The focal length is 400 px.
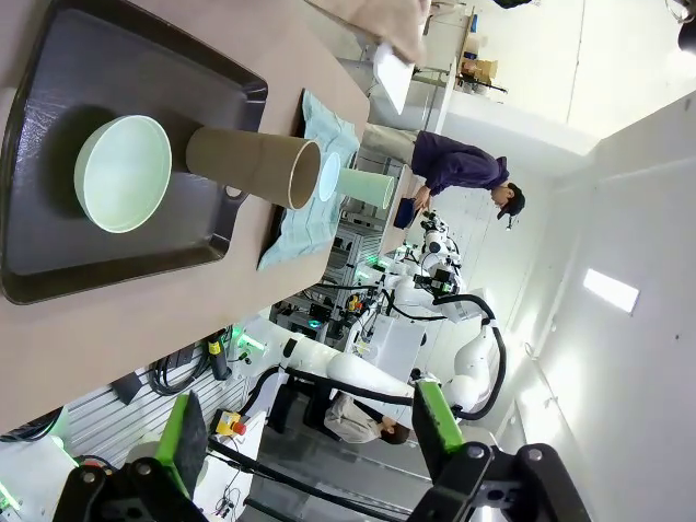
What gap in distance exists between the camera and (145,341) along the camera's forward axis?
511mm

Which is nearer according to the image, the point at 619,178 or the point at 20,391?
the point at 20,391

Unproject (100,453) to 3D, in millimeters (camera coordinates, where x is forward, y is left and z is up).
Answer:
(632, 504, -391)

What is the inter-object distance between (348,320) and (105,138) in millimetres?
2598

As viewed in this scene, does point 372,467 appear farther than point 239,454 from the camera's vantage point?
Yes

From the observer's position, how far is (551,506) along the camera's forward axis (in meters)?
0.073

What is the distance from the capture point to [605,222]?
3029 millimetres

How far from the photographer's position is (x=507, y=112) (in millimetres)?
3813

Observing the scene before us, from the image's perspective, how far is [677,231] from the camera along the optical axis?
1896 millimetres

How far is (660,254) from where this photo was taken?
6.782 ft

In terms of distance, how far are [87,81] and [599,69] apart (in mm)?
4622

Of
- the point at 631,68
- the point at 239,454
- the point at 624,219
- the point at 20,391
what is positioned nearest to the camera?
the point at 20,391

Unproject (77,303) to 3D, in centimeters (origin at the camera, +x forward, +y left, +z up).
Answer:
(37.2, 30.3, -4.6)

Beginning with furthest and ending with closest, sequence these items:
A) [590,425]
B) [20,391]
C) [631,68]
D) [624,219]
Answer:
[631,68] > [624,219] > [590,425] > [20,391]

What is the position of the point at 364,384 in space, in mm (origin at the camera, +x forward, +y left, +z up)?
(1032, -46, -332)

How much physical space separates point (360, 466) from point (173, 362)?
3825mm

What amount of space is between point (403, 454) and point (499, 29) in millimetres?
4984

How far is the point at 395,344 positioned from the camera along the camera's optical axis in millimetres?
2848

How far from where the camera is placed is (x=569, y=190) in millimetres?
4126

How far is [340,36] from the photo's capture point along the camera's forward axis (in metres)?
2.660

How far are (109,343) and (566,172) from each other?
16.051 feet

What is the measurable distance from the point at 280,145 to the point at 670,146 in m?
2.993

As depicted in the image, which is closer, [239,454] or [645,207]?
[239,454]
